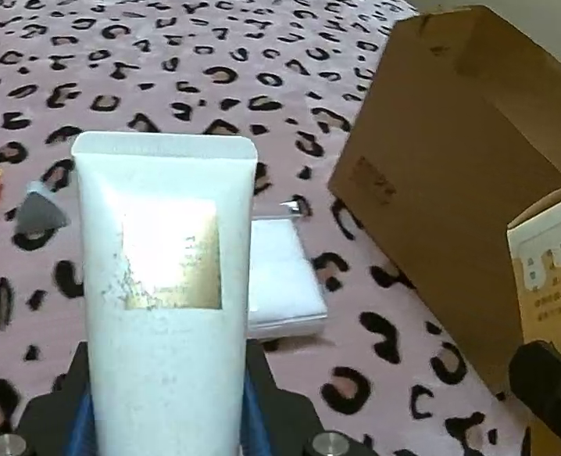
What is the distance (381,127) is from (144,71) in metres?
0.289

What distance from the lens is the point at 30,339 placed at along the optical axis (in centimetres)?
28.0

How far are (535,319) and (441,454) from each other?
0.678 ft

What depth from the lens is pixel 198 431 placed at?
0.089 meters

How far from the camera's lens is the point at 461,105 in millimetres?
271

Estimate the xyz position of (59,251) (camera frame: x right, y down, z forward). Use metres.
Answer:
(-0.161, 0.018, 0.325)

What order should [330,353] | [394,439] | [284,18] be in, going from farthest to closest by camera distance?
[284,18] → [330,353] → [394,439]

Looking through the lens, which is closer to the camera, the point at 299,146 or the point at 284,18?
the point at 299,146

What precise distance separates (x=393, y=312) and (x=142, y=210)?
0.294m

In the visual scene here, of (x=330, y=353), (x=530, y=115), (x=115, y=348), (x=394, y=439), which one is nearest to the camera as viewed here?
(x=115, y=348)

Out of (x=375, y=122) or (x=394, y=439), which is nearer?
(x=394, y=439)

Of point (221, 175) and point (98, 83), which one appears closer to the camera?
point (221, 175)

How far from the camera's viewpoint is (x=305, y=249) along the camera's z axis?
0.376 meters

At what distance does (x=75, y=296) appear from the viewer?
0.307 m

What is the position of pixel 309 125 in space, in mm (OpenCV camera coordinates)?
(31, -99, 464)

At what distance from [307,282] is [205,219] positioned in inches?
9.02

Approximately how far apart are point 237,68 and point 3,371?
0.398 metres

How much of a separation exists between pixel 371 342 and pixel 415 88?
176 millimetres

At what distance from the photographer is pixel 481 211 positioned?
0.293 meters

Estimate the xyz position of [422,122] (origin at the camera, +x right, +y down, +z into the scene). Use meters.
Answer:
(0.096, -0.068, 0.304)

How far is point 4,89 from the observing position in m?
0.444

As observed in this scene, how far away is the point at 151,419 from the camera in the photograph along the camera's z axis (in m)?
0.086

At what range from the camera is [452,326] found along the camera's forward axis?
0.353m
